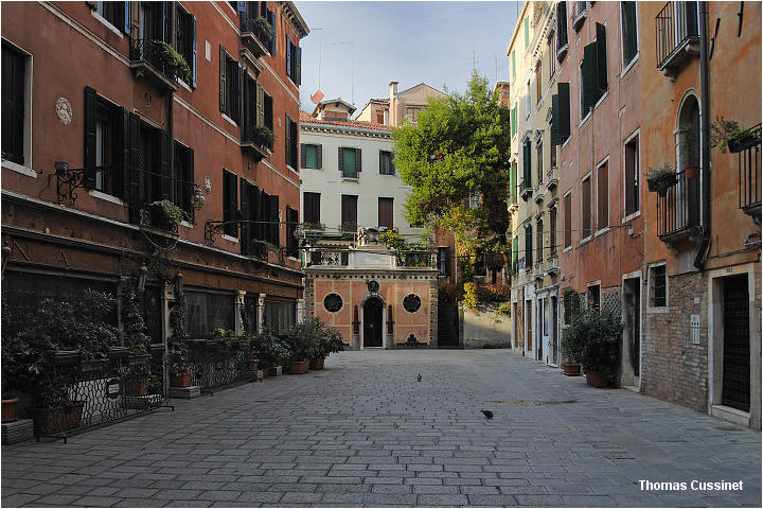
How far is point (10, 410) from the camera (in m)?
8.367
